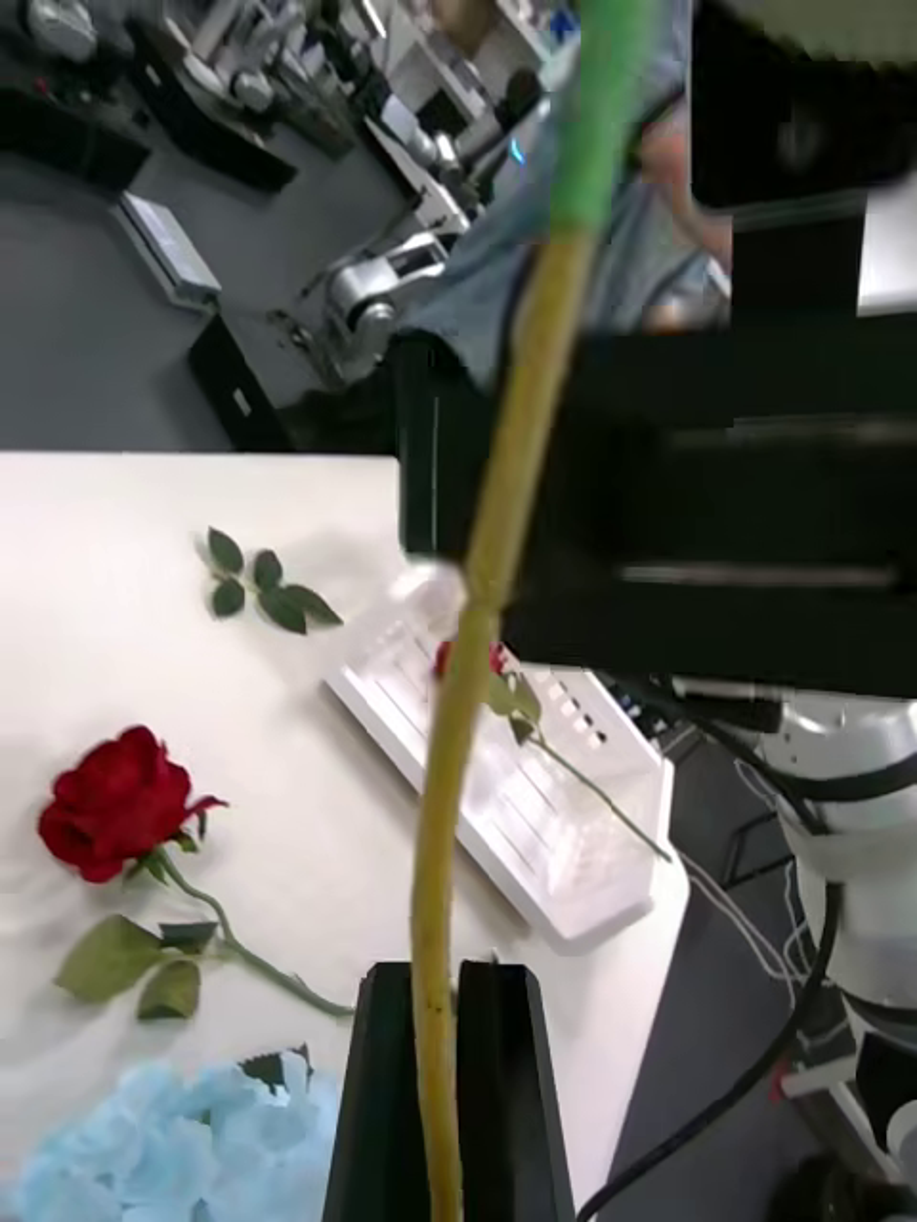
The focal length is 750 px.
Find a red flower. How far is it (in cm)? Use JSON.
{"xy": [132, 795], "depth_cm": 41.2}
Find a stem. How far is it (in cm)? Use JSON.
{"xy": [163, 860], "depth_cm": 45.1}
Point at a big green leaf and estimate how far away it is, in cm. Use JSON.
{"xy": [113, 957], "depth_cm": 39.2}
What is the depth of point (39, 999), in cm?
37.7
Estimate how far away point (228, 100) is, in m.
3.379
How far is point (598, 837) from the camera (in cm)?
79.9
